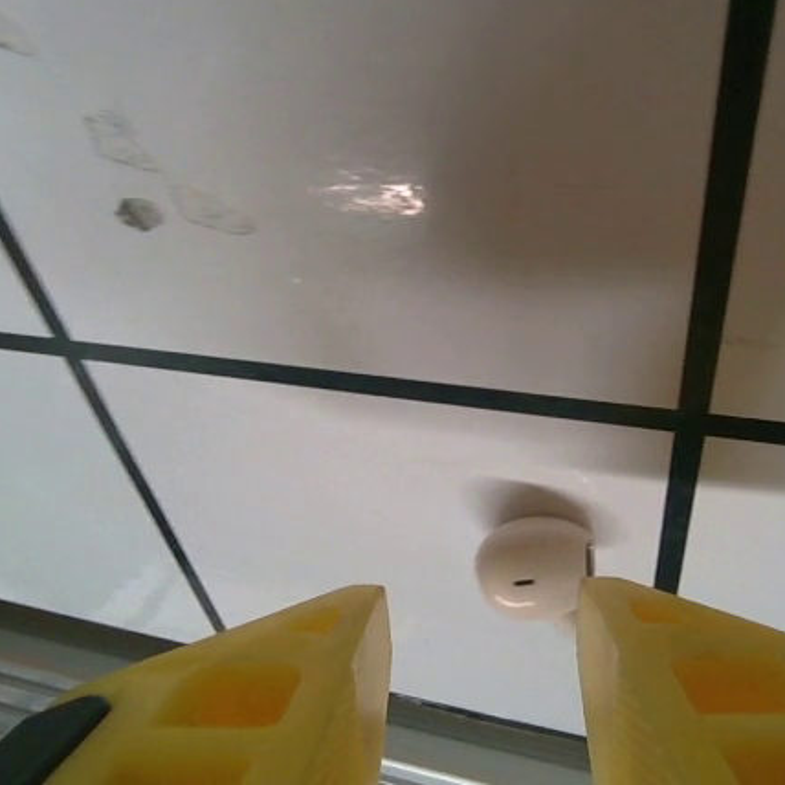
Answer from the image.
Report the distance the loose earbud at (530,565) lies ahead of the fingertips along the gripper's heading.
0.014 m.
